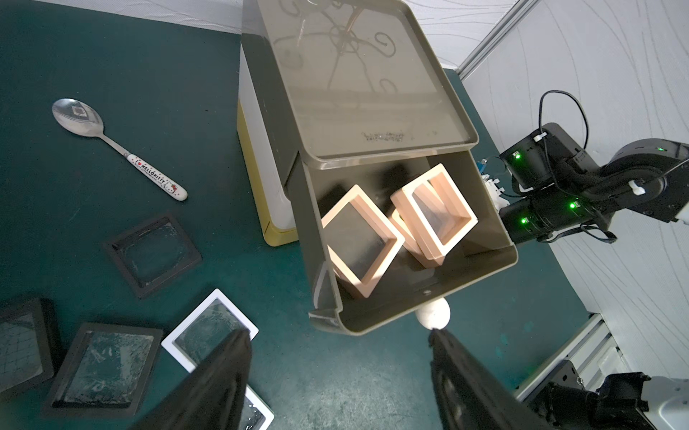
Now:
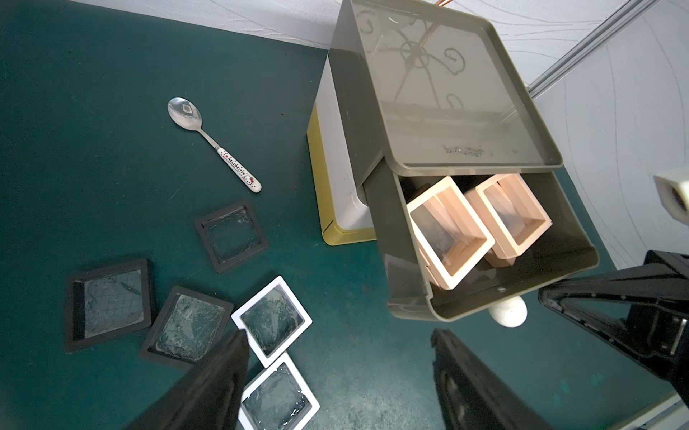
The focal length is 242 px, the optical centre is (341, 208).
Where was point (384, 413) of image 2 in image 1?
[344, 404]
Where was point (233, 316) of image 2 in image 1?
[163, 343]
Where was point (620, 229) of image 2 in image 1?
hidden
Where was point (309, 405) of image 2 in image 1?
[263, 418]
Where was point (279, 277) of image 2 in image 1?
[216, 290]
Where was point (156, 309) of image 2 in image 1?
[61, 355]
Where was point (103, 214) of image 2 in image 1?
out of view
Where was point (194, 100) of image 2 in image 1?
[90, 100]
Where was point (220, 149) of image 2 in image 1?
[130, 156]
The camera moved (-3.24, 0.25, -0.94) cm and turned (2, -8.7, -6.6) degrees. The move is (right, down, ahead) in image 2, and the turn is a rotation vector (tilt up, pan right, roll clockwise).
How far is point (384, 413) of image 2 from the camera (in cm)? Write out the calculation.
Match in image 1: (344, 404)
Lens distortion: small, but non-square pixels can throw off triangulation
Depth by eye: about 30.3 cm
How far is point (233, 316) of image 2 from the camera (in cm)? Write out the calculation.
Match in image 1: (163, 343)
Lens distortion: small, but non-square pixels can throw off triangulation
Depth by eye: about 27.9 cm
